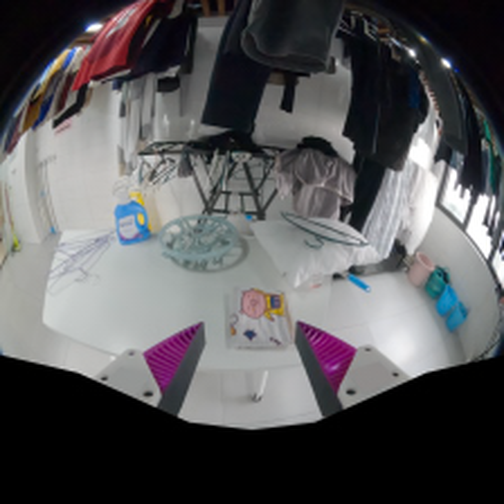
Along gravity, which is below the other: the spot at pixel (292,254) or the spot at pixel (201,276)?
The spot at pixel (201,276).

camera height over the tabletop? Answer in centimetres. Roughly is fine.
About 47 centimeters.

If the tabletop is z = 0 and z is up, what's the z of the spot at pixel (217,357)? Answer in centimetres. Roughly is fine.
About 0 centimeters.

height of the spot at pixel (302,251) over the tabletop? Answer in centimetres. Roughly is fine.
About 13 centimeters.

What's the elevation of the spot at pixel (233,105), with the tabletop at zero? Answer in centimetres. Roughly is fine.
About 54 centimeters.

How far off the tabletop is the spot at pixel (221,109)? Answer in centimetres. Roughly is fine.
About 52 centimeters.

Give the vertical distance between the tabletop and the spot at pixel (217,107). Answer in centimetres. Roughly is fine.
About 53 centimeters.

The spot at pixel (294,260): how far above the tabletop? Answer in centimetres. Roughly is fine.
About 11 centimeters.

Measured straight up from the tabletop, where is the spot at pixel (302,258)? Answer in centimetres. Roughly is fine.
About 12 centimeters.

